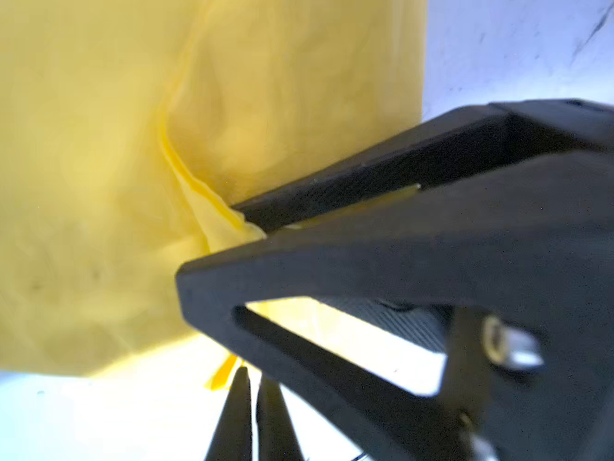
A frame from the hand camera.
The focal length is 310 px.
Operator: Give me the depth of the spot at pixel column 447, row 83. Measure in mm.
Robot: 128
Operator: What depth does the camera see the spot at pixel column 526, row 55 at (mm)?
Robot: 147
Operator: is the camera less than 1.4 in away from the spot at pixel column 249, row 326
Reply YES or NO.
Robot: NO
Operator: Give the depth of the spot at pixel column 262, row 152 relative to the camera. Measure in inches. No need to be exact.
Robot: 4
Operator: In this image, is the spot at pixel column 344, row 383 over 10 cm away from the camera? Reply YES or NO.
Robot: NO
